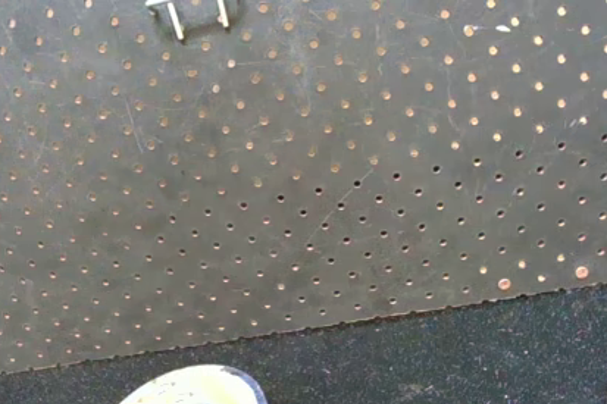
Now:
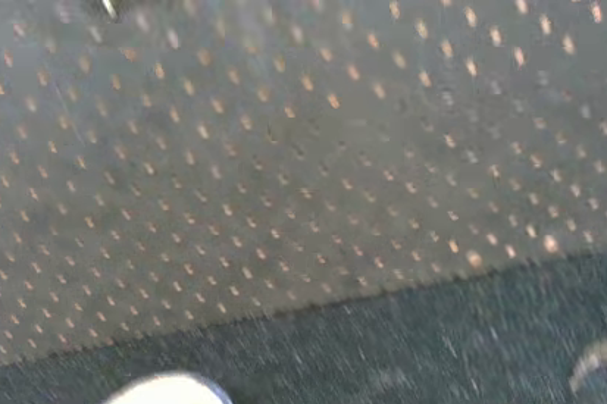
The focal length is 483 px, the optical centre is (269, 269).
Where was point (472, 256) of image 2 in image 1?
[501, 279]
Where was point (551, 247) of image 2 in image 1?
[582, 274]
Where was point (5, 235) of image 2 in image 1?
[60, 235]
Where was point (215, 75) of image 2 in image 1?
[263, 93]
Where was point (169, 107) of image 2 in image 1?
[221, 120]
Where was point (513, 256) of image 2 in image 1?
[543, 281]
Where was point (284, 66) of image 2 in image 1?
[324, 87]
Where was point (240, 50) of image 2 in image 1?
[287, 71]
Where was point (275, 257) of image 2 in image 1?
[307, 271]
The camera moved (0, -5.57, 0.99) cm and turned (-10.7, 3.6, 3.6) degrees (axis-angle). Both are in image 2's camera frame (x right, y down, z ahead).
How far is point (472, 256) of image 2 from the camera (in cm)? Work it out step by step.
Same point in image 1: (501, 279)
Lens distortion: small
Corrected for the turn = (501, 279) rotated by (10.7, -3.6, -3.6) degrees = (465, 175)
Parallax in y = 175 - 256 = -81 px
Pixels from centre = 175 - 269 = -94 px
Depth = (focal length * move down - pixels from centre * move ahead) / parallax = (483 * (-5.57) - (-94) * 0.99) / (-81) = (-2690.31 - (-93.06)) / (-81) = -2597.25 / (-81) = 32.1 cm
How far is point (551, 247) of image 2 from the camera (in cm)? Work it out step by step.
Same point in image 1: (582, 274)
Lens distortion: small
Corrected for the turn = (582, 274) rotated by (10.7, -3.6, -3.6) degrees = (543, 166)
Parallax in y = 166 - 247 = -81 px
Pixels from centre = 166 - 269 = -103 px
Depth = (focal length * move down - pixels from centre * move ahead) / parallax = (483 * (-5.57) - (-103) * 0.99) / (-81) = (-2690.31 - (-101.97)) / (-81) = -2588.34 / (-81) = 32.0 cm
